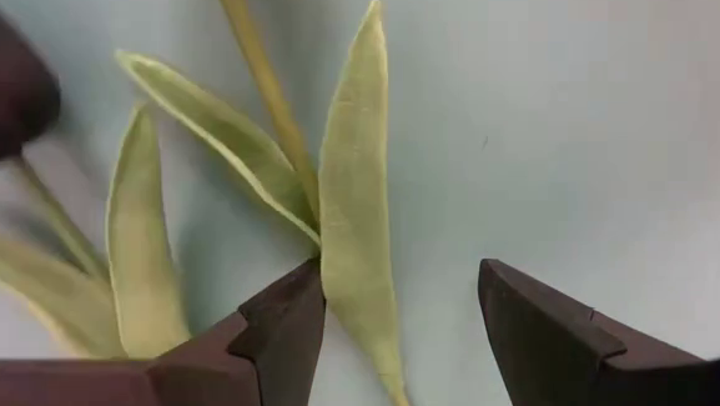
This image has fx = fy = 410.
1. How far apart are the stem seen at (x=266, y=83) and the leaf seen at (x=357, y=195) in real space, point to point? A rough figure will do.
approx. 3 centimeters
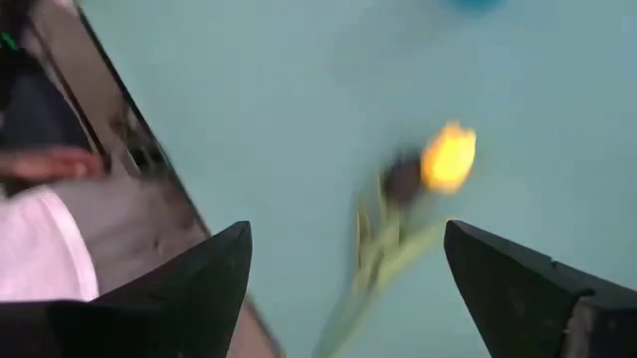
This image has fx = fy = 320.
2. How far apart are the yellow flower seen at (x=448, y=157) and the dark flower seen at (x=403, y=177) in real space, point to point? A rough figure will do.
approx. 5 centimeters
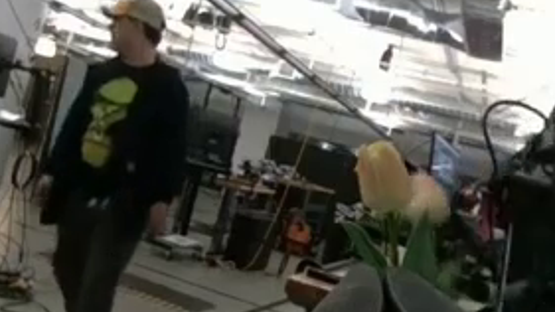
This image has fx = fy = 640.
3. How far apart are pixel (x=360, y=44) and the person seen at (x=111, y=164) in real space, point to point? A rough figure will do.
approx. 338 centimeters
